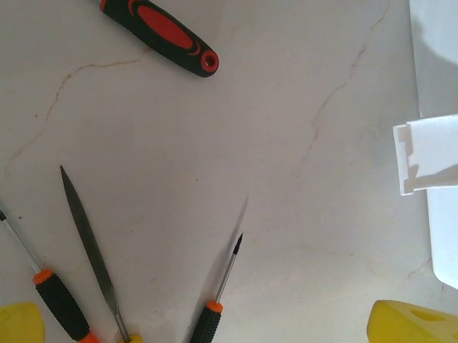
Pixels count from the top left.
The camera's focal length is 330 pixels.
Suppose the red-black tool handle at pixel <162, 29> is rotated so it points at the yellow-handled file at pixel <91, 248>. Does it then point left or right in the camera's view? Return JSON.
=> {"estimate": "left"}
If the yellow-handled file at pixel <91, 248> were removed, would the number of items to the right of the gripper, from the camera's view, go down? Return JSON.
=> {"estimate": "no"}
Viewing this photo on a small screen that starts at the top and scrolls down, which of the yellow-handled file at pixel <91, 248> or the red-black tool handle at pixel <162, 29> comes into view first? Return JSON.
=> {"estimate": "the red-black tool handle"}
